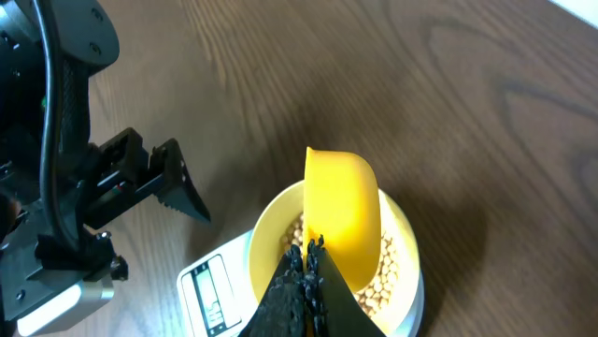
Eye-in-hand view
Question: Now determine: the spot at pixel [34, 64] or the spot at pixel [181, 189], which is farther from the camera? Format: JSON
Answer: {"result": "spot at pixel [181, 189]"}

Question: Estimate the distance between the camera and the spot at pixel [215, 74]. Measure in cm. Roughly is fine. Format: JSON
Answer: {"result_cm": 43}

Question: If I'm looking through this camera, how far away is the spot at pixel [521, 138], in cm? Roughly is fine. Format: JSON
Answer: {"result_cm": 28}

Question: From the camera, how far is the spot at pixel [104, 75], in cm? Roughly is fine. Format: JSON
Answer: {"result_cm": 52}

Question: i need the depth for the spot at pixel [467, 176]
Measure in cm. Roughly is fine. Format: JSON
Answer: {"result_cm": 28}

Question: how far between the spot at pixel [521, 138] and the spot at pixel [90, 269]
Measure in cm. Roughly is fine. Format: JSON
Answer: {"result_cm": 35}

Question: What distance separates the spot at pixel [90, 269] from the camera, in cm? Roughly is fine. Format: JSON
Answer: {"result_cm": 17}

